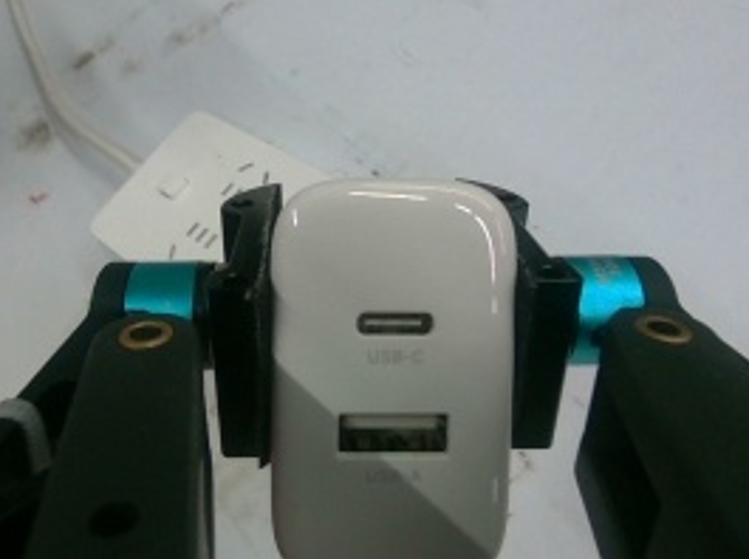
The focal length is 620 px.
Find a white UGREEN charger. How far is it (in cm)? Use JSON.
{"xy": [391, 269], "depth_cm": 8.6}
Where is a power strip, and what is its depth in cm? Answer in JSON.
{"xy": [213, 162], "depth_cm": 30.3}
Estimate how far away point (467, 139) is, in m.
0.305
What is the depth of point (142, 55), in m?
0.407
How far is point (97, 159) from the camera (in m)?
0.371
